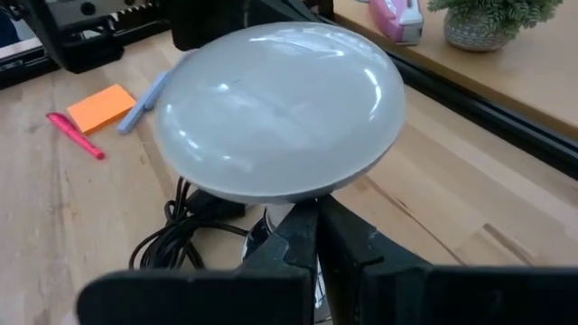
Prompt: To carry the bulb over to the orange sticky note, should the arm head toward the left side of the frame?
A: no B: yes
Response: B: yes

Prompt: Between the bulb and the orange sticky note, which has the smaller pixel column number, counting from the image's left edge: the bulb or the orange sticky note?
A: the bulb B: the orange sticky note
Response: B: the orange sticky note

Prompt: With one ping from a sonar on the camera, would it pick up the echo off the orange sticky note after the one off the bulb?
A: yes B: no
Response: A: yes

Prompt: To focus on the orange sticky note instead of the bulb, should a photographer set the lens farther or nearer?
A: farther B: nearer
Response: A: farther

